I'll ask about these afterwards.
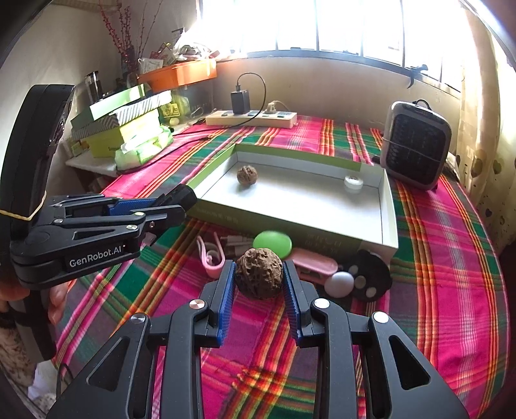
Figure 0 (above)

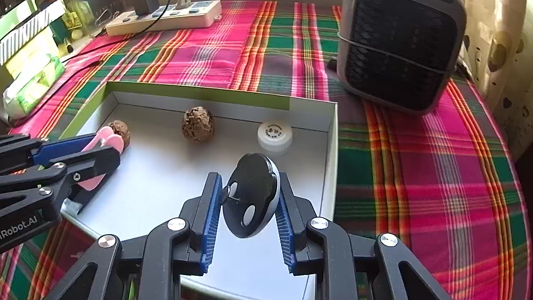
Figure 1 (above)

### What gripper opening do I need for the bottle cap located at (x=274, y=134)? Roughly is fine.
27 mm.

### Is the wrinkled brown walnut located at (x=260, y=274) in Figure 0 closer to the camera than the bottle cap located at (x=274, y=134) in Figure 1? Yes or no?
Yes.

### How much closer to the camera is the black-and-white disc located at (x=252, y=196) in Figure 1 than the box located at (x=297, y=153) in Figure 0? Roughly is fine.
183 mm.

